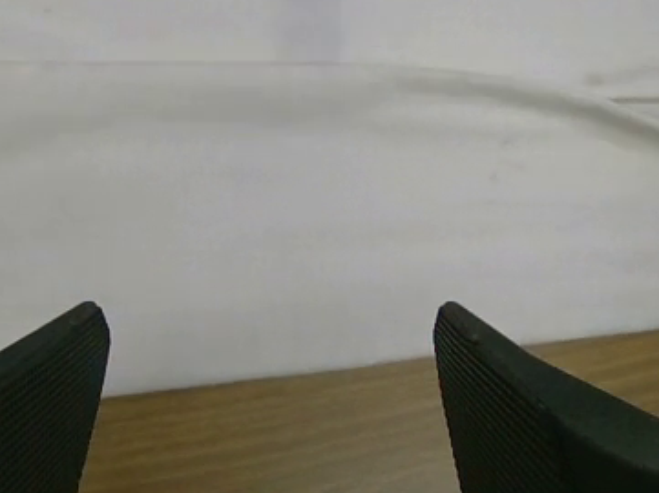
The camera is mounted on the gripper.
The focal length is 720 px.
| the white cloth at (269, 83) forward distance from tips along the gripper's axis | 144 mm |
